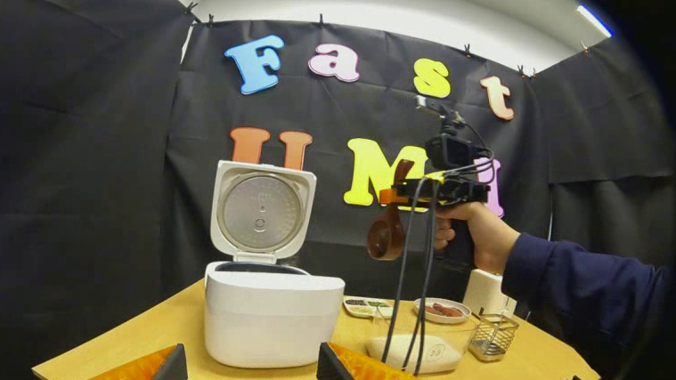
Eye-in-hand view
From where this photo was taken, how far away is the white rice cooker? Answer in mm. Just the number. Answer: 351
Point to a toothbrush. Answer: no toothbrush in view
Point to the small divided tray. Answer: <368, 308>
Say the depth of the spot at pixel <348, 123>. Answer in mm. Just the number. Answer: 1098
